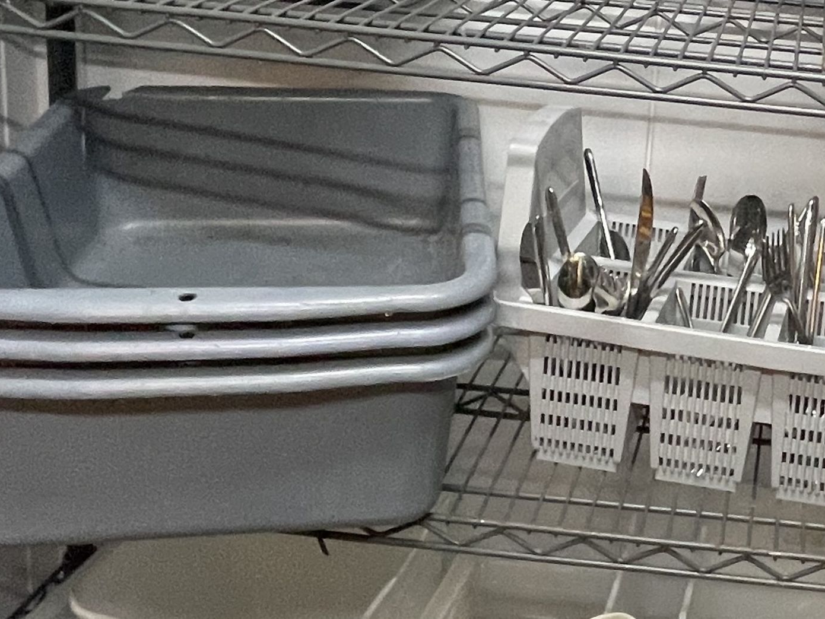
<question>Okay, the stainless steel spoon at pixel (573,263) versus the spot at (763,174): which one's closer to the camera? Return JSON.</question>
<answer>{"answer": "stainless steel spoon at pixel (573,263)"}</answer>
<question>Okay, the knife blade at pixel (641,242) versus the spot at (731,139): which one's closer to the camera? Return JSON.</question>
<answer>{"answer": "knife blade at pixel (641,242)"}</answer>
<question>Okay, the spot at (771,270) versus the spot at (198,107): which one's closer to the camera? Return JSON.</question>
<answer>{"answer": "spot at (771,270)"}</answer>
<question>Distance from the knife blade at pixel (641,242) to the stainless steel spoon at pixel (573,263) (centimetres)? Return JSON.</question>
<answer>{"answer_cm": 6}</answer>
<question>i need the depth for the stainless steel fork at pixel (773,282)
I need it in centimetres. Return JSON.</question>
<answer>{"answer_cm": 128}</answer>
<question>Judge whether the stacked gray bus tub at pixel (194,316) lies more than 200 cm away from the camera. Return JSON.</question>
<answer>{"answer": false}</answer>
